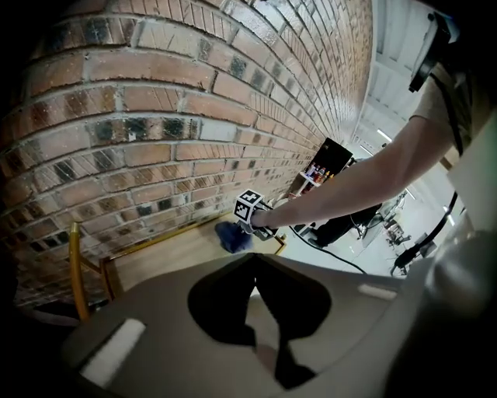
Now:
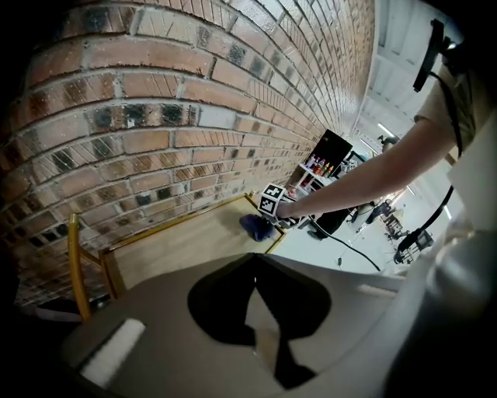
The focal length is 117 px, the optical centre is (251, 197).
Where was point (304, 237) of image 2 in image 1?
[305, 245]
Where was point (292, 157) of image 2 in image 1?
[292, 166]
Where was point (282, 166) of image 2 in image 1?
[282, 175]
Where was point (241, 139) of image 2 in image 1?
[241, 151]
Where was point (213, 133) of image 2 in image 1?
[214, 146]
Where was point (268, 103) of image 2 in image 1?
[268, 115]
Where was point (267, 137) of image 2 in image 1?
[268, 148]
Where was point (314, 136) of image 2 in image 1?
[314, 145]
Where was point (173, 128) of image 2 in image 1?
[174, 142]
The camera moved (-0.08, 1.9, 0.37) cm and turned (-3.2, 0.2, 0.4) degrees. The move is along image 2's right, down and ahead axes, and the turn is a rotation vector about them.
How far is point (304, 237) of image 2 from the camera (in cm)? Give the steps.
In image 1: (305, 245)
Lens distortion: too large to triangulate
Depth ~ 150.2 cm
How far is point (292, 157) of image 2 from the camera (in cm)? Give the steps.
In image 1: (292, 166)
Lens distortion: small
With the camera's turn undone = (292, 166) rotated by (3.2, -0.2, -0.4) degrees = (292, 159)
Parallax in y = 159 - 157 = 2 px, too small to triangulate
Depth ~ 91.7 cm
